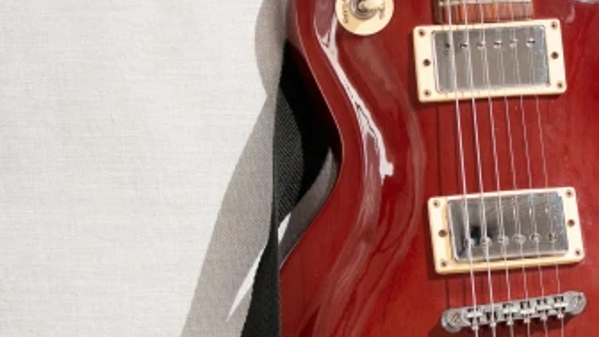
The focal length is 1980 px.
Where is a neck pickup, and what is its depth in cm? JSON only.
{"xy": [489, 61], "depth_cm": 118.8}
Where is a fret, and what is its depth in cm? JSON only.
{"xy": [484, 0], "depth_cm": 119.7}
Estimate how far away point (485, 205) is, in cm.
116.8
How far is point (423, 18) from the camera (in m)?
1.190
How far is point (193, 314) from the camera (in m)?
1.207
